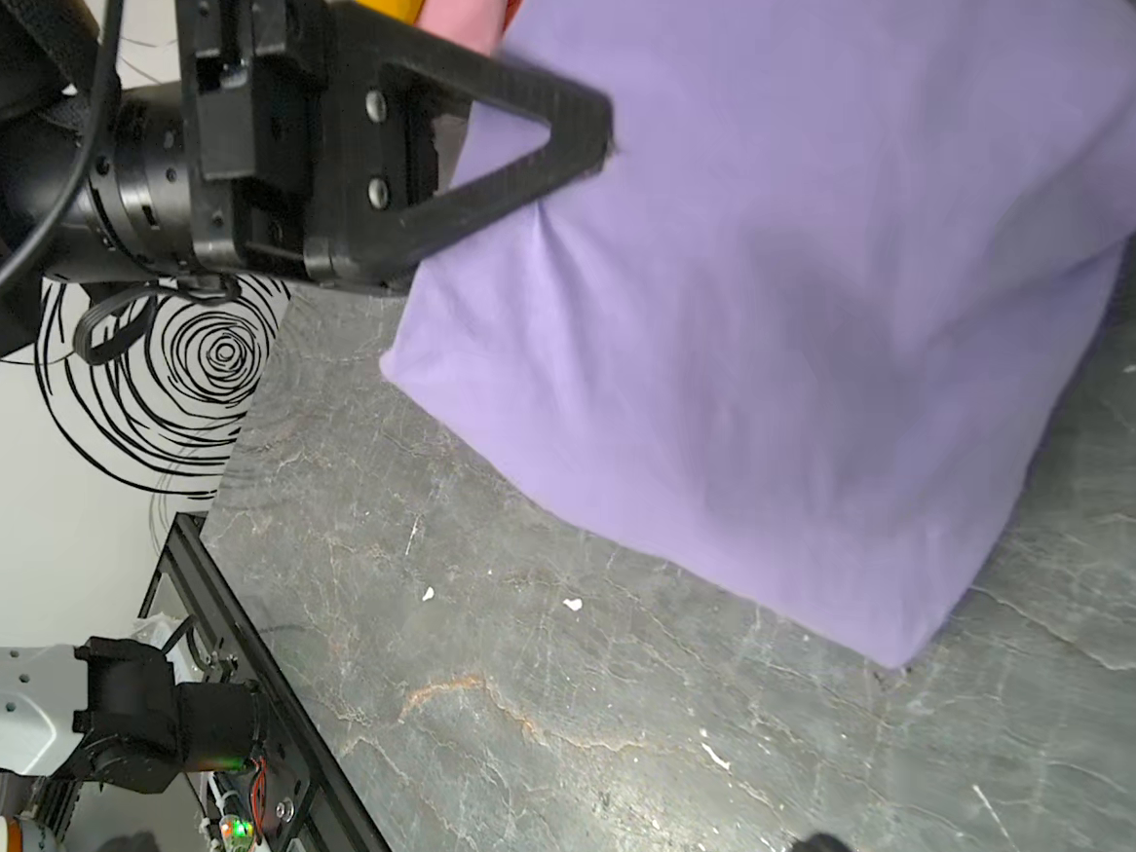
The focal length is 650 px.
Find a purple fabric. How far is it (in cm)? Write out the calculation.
Position in the image: (759, 350)
Endpoints: (521, 12), (1048, 417)
Size in pixels = √((1048 − 521)² + (417 − 12)²) = 665 px
True size ≈ 19.4 cm
Distance from the camera = focal length × true size / size in pixels = 650 × 19.4 / 665 = 19.0 cm
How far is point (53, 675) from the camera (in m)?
0.419
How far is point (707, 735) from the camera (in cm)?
28.4
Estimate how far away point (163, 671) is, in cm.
48.0
